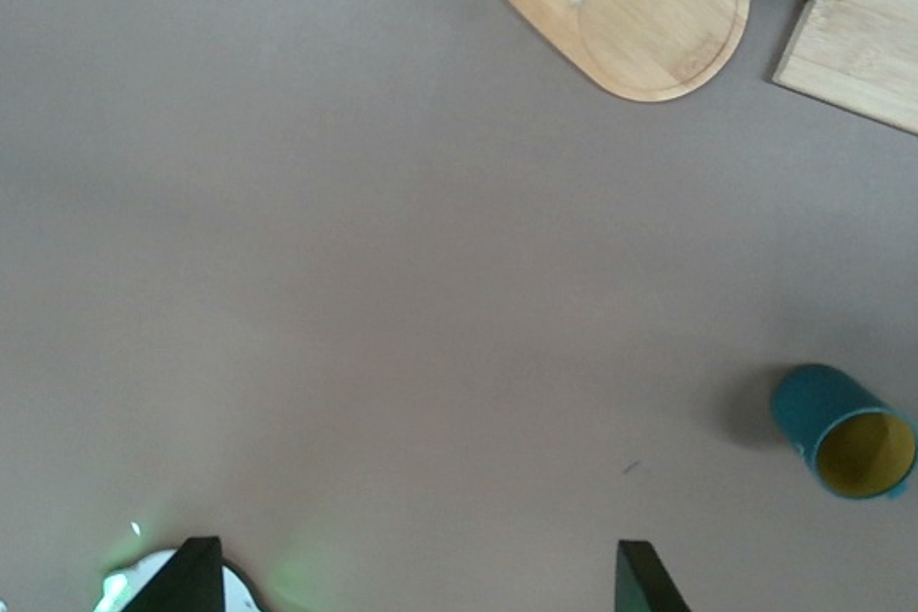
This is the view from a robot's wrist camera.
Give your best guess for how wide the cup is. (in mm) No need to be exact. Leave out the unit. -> 78
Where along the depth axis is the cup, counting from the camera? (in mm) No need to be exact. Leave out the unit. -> 562
